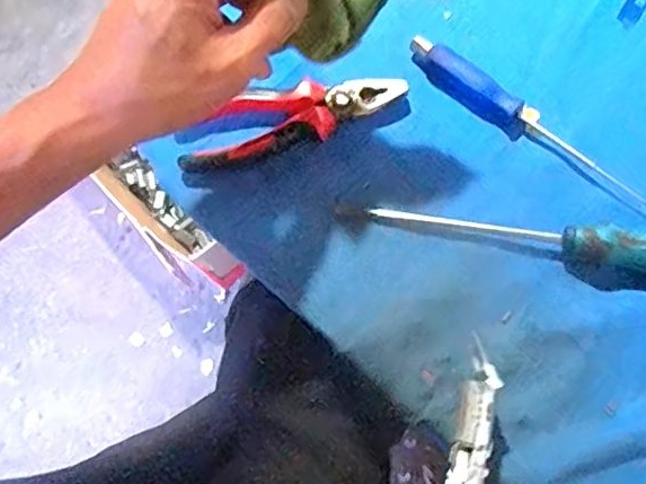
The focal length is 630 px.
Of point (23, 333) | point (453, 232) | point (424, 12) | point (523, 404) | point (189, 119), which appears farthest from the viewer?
point (23, 333)

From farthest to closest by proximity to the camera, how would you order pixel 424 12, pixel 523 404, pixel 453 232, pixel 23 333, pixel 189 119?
pixel 23 333, pixel 424 12, pixel 453 232, pixel 523 404, pixel 189 119

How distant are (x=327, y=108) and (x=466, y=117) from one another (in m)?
0.098

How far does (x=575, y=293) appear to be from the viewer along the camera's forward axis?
14.98 inches

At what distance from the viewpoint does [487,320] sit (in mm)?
385

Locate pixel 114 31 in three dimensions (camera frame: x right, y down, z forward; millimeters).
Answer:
(-96, -98, 299)

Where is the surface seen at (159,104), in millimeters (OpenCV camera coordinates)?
(-77, -66, 306)

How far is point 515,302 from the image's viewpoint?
0.387 meters

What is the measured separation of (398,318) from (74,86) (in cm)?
22.2

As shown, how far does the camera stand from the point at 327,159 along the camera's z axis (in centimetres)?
42.7

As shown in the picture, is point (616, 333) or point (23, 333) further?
point (23, 333)

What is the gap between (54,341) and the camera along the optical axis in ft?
3.587

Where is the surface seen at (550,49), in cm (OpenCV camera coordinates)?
(16.8, -14.2, 44.7)

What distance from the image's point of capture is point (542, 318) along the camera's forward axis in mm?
378

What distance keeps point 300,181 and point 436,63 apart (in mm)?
124

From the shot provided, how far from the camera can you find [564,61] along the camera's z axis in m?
0.443

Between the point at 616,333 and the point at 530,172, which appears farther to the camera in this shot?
the point at 530,172

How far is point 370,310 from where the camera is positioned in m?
0.397

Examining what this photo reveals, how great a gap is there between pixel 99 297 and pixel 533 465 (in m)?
0.908

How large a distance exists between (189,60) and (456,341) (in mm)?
221

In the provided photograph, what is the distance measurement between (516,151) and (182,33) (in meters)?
0.235

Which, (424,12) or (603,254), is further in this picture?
(424,12)

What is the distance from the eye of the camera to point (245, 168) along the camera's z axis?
431mm
